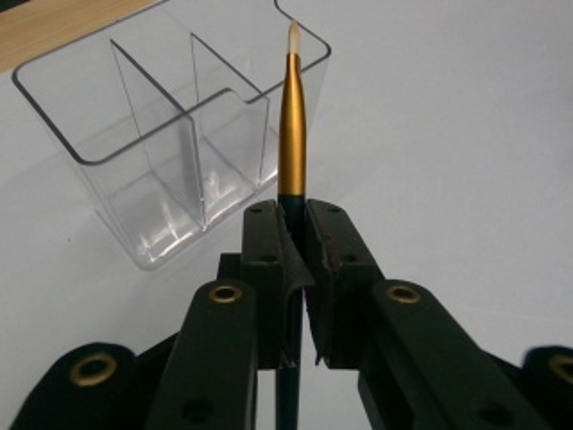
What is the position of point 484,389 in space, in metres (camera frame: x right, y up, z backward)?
(0.026, -0.023, -0.054)

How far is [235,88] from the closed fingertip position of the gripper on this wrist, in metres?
0.11

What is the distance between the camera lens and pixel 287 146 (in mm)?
102

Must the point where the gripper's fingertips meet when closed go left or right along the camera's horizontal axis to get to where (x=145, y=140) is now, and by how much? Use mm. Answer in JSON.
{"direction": "left", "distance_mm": 49}

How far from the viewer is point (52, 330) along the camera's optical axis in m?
0.19

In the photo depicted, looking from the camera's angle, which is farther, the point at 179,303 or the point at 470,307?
the point at 470,307

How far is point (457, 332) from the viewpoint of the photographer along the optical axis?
0.06 meters

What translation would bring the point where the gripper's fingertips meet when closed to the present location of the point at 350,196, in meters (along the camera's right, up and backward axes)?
(0.041, 0.020, -0.142)

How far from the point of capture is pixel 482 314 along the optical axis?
0.23 metres

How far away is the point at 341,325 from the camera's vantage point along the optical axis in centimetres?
8.1

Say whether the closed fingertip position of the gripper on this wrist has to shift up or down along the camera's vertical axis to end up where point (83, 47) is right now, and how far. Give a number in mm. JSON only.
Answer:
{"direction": "up", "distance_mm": 77}

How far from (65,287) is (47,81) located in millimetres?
110

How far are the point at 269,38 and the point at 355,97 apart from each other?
11.0 centimetres

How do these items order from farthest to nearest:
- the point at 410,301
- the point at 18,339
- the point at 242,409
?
the point at 18,339 > the point at 410,301 > the point at 242,409

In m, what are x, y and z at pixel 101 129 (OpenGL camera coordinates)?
(-0.093, 0.043, -0.187)

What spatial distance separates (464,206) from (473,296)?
0.201 feet

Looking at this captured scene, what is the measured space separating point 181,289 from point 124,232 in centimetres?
5.3

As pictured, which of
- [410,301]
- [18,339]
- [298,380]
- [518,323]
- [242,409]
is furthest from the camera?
[518,323]

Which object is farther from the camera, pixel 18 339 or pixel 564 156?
pixel 564 156

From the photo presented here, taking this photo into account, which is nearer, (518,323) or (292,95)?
(292,95)

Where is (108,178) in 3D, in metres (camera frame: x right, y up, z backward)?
(-0.063, 0.013, -0.133)

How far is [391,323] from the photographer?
66mm

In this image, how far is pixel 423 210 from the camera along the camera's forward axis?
258 millimetres

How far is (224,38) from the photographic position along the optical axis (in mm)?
205

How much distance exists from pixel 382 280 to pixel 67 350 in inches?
7.00

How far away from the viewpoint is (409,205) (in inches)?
10.17

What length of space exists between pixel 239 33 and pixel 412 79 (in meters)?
0.17
